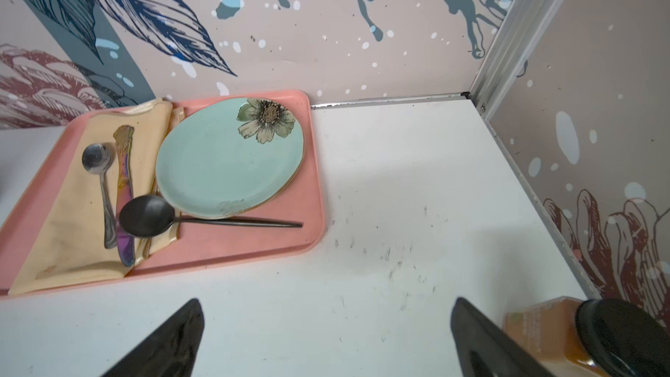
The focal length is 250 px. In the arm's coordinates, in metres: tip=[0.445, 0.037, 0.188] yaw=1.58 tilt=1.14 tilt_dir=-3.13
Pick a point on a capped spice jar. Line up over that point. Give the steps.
Capped spice jar: at (589, 341)
Spot straight below the gripper: (329, 353)
Error right in the image ~ 0.160 m
Error up in the image ~ 0.000 m
Image right, in the arm's axes = (cos(yaw), sin(yaw)) = (cos(1.58), sin(1.58)) = (-0.009, 1.000)
Image up, in the arm's axes = (-sin(yaw), cos(yaw)) = (-1.000, -0.009)
Move = error right * image right + error up * image up = 0.160 * (-0.009, 1.000) + 0.000 * (-1.000, -0.009) = (-0.001, 0.160) m
Goal = tip + move = (0.445, 0.037) + (-0.001, 0.160) = (0.444, 0.197) m
Length of the move = sqrt((-0.001)**2 + 0.160**2) = 0.160 m
Already lined up (within 0.02 m)? 0.160 >= 0.02, so no
